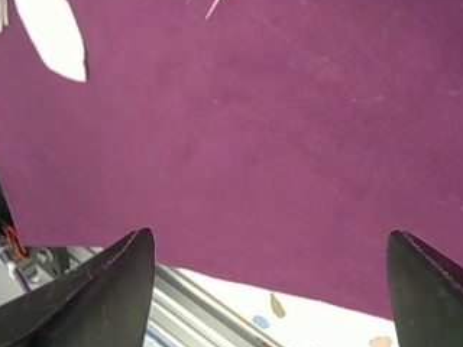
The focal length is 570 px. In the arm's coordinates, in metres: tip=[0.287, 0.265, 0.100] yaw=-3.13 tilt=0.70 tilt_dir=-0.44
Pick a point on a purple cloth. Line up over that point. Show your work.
Purple cloth: pixel (460, 49)
Going straight down, the gripper lands at: (415, 117)
Error right in the picture ~ 0.012 m
Error up in the picture ~ 0.029 m
Picture right, in the arm's axes = (cos(yaw), sin(yaw)) = (cos(-3.13), sin(-3.13)) = (-1.000, -0.012)
Picture up, in the arm's axes = (-sin(yaw), cos(yaw)) = (0.012, -1.000)
Move = error right * picture right + error up * picture up = 0.012 * (-1.000, -0.012) + 0.029 * (0.012, -1.000) = (-0.012, -0.029) m
Goal = tip + move = (0.287, 0.265) + (-0.012, -0.029) = (0.275, 0.236) m
Distance to move = sqrt((-0.012)**2 + (-0.029)**2) = 0.031 m
Already lined up (within 0.02 m)? 0.031 >= 0.02, so no
